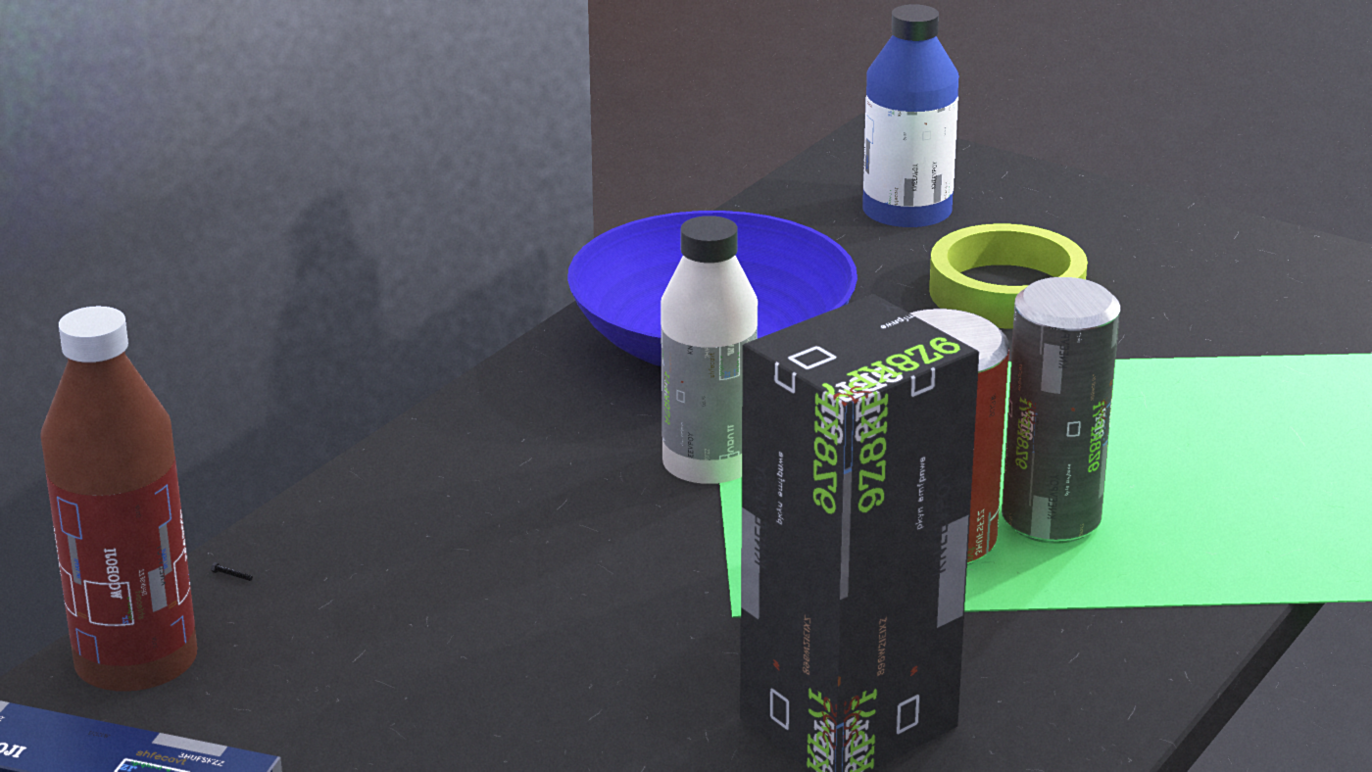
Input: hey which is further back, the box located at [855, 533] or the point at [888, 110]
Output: point at [888, 110]
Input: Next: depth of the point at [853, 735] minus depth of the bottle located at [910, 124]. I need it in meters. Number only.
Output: -0.48
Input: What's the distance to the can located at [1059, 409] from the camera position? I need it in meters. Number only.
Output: 1.33
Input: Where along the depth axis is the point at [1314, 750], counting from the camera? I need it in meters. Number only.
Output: 2.46
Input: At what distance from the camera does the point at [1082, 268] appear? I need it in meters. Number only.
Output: 1.60
